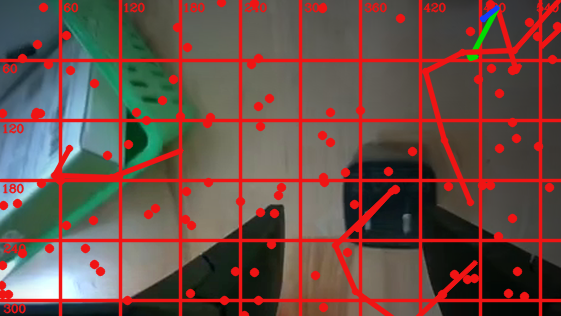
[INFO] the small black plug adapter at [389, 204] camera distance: 17.6 centimeters
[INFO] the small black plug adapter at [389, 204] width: 4.2 centimeters
